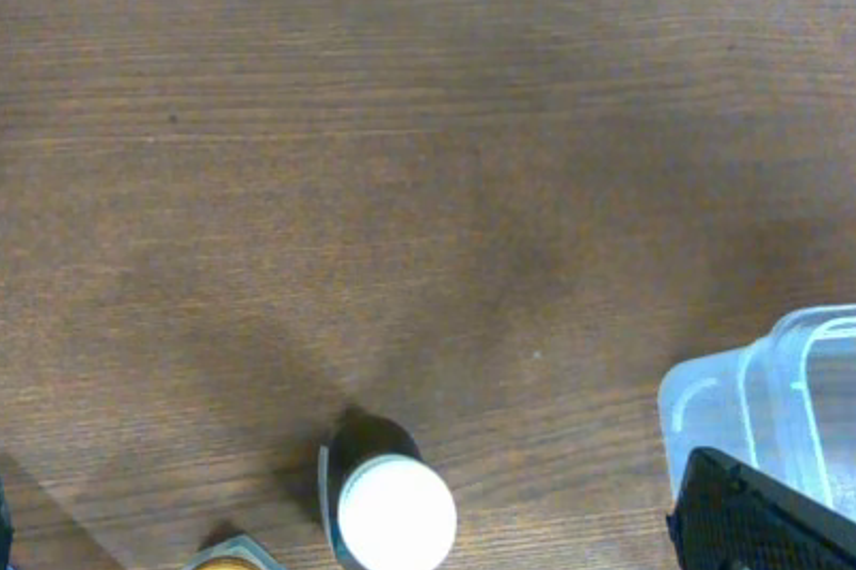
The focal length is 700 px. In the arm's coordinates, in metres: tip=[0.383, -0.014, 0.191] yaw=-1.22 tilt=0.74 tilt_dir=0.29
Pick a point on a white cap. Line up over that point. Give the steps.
White cap: pixel (395, 509)
Spot straight below the gripper: (313, 462)
Offset right in the image ≈ 0.020 m
Offset up in the image ≈ -0.009 m
Image right, in the arm's axes = (cos(yaw), sin(yaw)) = (cos(-1.22), sin(-1.22)) = (0.344, -0.939)
Image up, in the arm's axes = (-sin(yaw), cos(yaw)) = (0.939, 0.344)
Move = offset right × image right + offset up × image up = 0.020 × (0.344, -0.939) + (-0.009) × (0.939, 0.344) = (-0.002, -0.022) m
Goal = tip + move = (0.383, -0.014) + (-0.002, -0.022) = (0.381, -0.036) m
Distance to move = √((-0.002)² + (-0.022)²) = 0.022 m
Lined up to begin with (within 0.02 m)? 0.022 ≥ 0.02, so no
